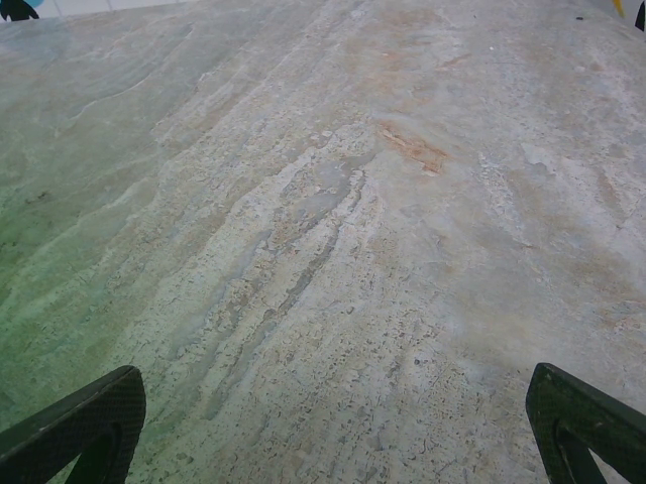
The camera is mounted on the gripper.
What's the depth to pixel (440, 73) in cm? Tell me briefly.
26.3cm or so.
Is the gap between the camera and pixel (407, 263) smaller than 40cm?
yes
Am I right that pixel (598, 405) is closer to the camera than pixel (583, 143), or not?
yes
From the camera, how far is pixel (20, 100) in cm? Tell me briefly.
Roughly 29.0cm.
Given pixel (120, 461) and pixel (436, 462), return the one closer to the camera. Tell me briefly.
Pretty sure it's pixel (120, 461).
